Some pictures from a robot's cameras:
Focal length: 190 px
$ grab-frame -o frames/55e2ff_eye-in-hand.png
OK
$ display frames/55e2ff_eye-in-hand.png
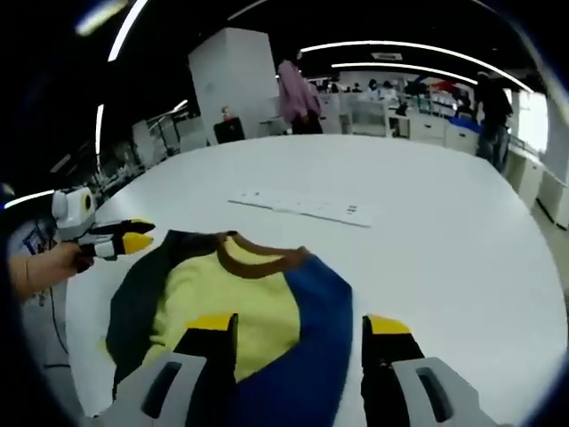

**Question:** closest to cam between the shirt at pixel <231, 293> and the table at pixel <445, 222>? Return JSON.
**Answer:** {"result": "shirt"}

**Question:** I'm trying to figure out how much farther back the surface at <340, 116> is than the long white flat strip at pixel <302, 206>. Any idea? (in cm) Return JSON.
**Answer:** {"result_cm": 148.4}

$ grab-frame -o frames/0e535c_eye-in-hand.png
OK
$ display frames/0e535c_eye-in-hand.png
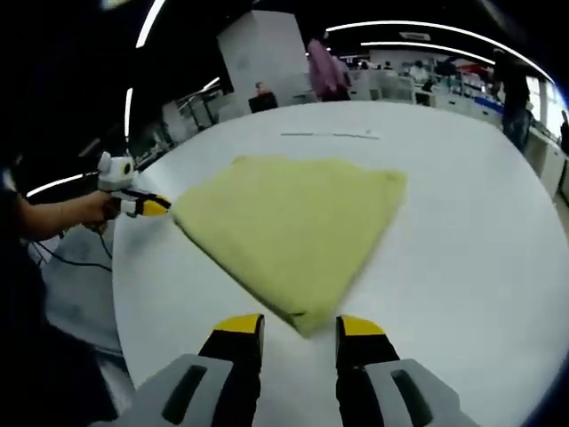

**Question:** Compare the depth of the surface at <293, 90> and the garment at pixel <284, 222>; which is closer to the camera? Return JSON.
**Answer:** {"result": "garment at pixel <284, 222>"}

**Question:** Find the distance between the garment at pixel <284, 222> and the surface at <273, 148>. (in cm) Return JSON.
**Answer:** {"result_cm": 30.0}

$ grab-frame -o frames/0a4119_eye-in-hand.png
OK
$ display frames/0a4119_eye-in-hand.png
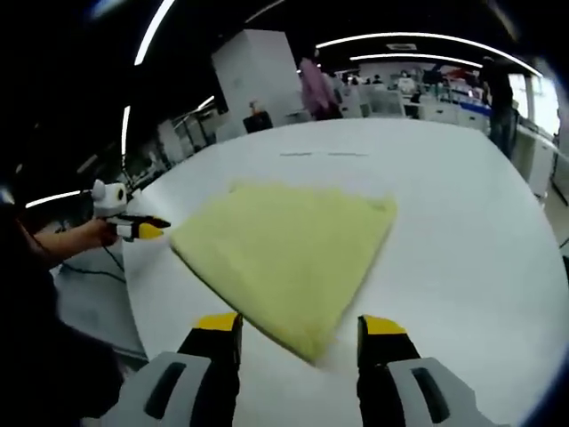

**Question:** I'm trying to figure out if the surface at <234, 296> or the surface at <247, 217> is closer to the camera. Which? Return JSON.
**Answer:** {"result": "surface at <234, 296>"}

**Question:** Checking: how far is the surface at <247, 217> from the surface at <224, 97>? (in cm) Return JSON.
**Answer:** {"result_cm": 363.3}

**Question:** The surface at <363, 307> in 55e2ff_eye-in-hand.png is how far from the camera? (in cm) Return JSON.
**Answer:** {"result_cm": 16.3}

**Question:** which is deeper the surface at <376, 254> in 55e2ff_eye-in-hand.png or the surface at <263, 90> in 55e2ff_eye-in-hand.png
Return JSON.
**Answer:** {"result": "surface at <263, 90> in 55e2ff_eye-in-hand.png"}

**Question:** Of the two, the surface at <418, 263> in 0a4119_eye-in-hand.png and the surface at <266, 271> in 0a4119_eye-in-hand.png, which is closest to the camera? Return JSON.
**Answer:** {"result": "surface at <418, 263> in 0a4119_eye-in-hand.png"}

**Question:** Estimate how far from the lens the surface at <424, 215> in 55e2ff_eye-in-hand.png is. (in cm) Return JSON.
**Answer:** {"result_cm": 24.9}

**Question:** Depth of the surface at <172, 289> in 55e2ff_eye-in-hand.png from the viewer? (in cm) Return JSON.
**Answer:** {"result_cm": 20.6}

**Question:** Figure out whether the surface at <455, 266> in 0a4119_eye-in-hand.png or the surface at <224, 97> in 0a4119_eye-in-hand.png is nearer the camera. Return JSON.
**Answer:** {"result": "surface at <455, 266> in 0a4119_eye-in-hand.png"}

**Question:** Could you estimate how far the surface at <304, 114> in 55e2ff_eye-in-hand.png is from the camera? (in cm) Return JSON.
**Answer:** {"result_cm": 140.8}

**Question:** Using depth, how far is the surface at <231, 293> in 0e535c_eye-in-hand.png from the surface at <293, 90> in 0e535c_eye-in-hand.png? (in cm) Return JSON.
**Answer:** {"result_cm": 304.3}

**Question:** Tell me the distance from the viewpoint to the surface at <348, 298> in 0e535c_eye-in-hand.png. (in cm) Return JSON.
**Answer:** {"result_cm": 13.2}

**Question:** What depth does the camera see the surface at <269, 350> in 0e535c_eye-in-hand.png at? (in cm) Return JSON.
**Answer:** {"result_cm": 11.4}

